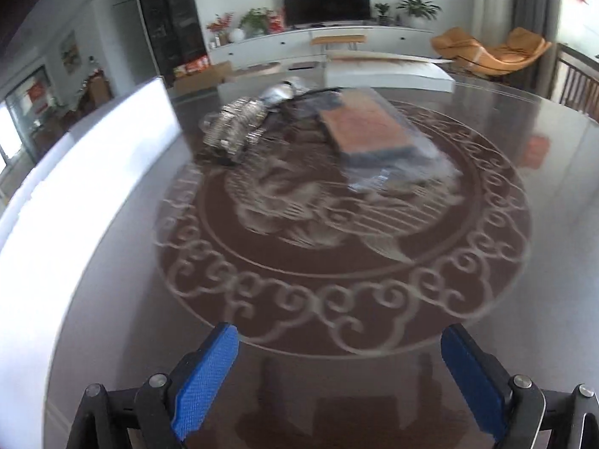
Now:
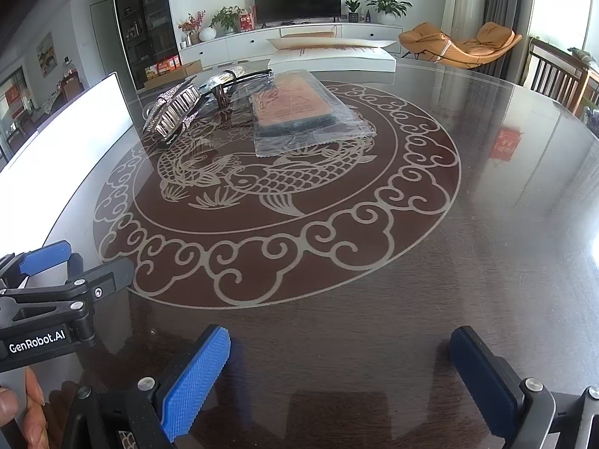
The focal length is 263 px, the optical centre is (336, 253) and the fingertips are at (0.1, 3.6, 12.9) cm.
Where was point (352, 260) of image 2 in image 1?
[459, 308]
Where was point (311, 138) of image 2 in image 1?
[399, 173]
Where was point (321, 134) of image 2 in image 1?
[407, 169]
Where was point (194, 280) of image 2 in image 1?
[307, 327]
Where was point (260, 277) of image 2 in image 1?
[381, 325]
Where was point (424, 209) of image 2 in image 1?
[511, 256]
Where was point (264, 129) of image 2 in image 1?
[350, 158]
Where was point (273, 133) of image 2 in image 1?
[359, 163]
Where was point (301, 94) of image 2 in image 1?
[375, 118]
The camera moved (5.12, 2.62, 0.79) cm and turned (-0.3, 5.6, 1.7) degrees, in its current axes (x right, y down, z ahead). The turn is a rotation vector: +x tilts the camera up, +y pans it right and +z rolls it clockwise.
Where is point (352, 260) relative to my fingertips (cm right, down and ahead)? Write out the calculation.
In image 1: (459, 308)
Lens distortion: too large to triangulate
Depth ≈ 14.0 cm
Right of the camera = (x - centre x) * depth / focal length = (352 - 336) * 14.0 / 263 = 0.9 cm
Down from the camera = (y - centre y) * depth / focal length = (260 - 253) * 14.0 / 263 = 0.4 cm
From the fingertips = (right, down, depth) - fingertips = (0.9, 0.4, 14.0) - (0.1, 3.6, 12.9) = (0.8, -3.2, 1.1) cm
Between the fingers? no
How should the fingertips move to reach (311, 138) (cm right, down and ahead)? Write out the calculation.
In image 1: (399, 173)
Lens distortion: too large to triangulate
Depth ≈ 19.8 cm
Right of the camera ≈ -2.1 cm
Down from the camera ≈ -9.3 cm
From the fingertips = (right, down, depth) - fingertips = (-2.1, -9.3, 19.8) - (0.1, 3.6, 12.9) = (-2.2, -12.9, 6.9) cm
Between the fingers? no
